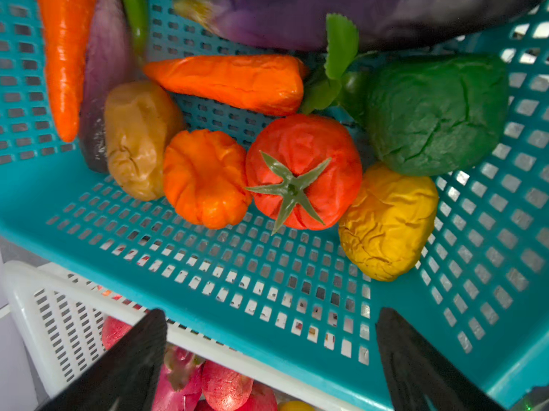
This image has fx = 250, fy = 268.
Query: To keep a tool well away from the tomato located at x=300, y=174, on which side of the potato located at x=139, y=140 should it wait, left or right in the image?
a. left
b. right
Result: a. left
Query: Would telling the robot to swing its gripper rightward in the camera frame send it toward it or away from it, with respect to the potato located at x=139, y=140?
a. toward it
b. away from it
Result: b. away from it
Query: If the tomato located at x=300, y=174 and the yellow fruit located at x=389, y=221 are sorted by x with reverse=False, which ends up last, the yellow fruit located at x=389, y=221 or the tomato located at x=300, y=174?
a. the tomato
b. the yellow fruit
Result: b. the yellow fruit
